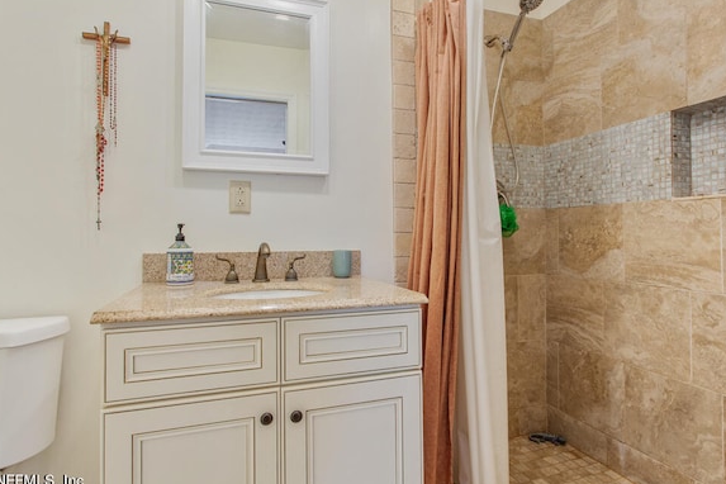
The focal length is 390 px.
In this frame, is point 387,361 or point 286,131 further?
point 286,131

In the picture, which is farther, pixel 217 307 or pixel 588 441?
pixel 588 441

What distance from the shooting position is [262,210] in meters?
1.48

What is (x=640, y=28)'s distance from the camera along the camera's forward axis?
1.59 meters

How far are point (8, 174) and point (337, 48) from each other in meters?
1.25

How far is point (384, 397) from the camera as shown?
1073 millimetres

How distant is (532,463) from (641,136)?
1464mm

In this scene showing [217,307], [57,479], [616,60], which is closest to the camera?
[217,307]

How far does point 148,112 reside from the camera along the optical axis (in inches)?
53.0

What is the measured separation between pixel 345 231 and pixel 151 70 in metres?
0.93

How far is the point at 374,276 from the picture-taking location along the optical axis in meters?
1.65

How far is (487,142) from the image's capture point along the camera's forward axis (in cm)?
140

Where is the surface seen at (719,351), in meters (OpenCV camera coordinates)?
(1.18, 0.36, 1.35)

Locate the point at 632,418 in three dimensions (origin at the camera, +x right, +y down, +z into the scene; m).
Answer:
(1.09, 0.71, 1.63)

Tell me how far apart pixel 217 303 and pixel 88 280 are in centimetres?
65

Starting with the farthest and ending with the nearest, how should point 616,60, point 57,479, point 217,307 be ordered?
point 616,60, point 57,479, point 217,307

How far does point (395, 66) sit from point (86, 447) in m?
1.84

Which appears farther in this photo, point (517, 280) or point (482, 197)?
point (517, 280)

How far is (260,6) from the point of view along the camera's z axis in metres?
1.45

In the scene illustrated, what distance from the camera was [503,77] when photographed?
1939 mm

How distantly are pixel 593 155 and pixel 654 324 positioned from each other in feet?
2.47

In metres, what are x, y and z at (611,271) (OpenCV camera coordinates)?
(1.06, 0.13, 1.71)

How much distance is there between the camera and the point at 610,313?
1.72 meters
